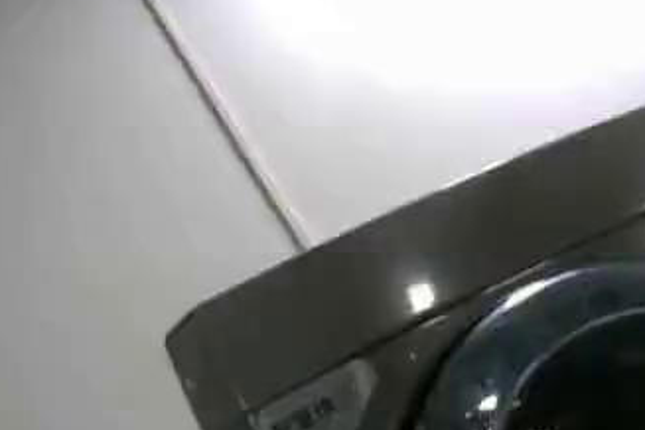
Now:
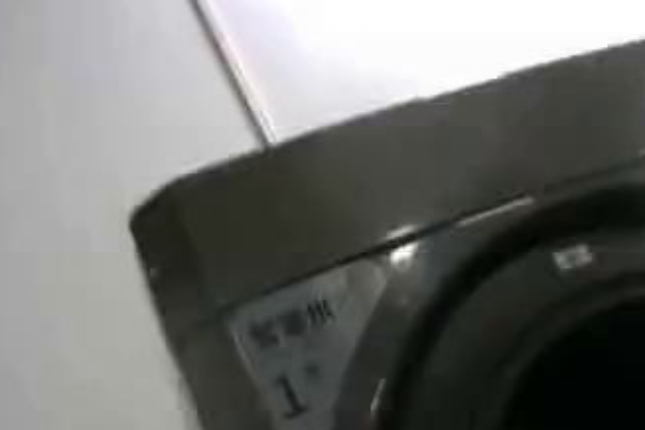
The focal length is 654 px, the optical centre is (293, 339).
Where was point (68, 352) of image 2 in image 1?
[121, 426]
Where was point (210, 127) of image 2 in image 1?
[231, 206]
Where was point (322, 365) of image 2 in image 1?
out of view
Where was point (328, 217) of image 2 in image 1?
[327, 325]
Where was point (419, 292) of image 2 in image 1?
[406, 383]
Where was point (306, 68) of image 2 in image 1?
[314, 141]
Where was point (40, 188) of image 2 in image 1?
[85, 278]
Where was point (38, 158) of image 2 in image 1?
[81, 251]
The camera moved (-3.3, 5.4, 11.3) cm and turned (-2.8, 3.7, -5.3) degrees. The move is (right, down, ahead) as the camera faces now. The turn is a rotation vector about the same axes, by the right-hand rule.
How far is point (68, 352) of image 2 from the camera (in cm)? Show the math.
In image 1: (121, 426)
Lens distortion: small
Without the rotation = (121, 426) rotated by (2.8, -3.7, 5.3) degrees = (70, 377)
Shift in y = 377 - 352 = 25 px
Pixels from centre = 377 - 339 = 38 px
Depth = (focal length · move down - pixels from centre · move ahead) / shift = (654 · 5.4 - 38 · 11.3) / 25 = (3531.6 - 429.4) / 25 = 3102.2 / 25 = 124.1 cm
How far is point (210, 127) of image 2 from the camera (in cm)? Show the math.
In image 1: (231, 206)
Lens distortion: small
Without the rotation = (231, 206) rotated by (2.8, -3.7, 5.3) degrees = (201, 164)
Shift in y = 164 - 127 = 37 px
Pixels from centre = 164 - 339 = -175 px
Depth = (focal length · move down - pixels from centre · move ahead) / shift = (654 · 5.4 - (-175) · 11.3) / 37 = (3531.6 - (-1977.5)) / 37 = 5509.1 / 37 = 148.9 cm
